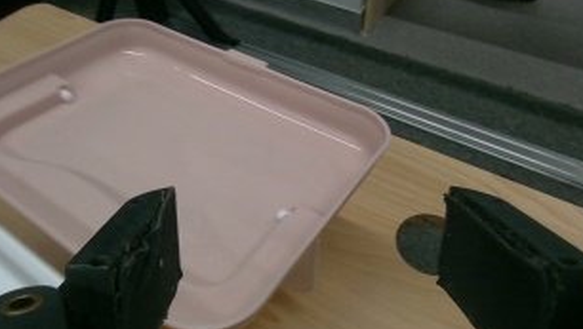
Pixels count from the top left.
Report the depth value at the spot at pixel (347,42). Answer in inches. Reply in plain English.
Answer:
The camera sees the spot at pixel (347,42) at a depth of 56.6 inches.
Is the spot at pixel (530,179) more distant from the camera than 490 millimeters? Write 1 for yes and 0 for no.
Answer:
1
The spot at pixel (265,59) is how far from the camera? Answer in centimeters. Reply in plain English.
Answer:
The range from the camera to the spot at pixel (265,59) is 139.6 centimeters.
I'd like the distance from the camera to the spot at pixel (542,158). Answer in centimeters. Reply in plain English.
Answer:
The spot at pixel (542,158) sits 108.6 centimeters from the camera.
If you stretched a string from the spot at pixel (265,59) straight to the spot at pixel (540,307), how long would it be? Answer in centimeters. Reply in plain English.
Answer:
The distance of the spot at pixel (265,59) from the spot at pixel (540,307) is about 138.6 centimeters.
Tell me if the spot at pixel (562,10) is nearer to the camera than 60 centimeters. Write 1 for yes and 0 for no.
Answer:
0
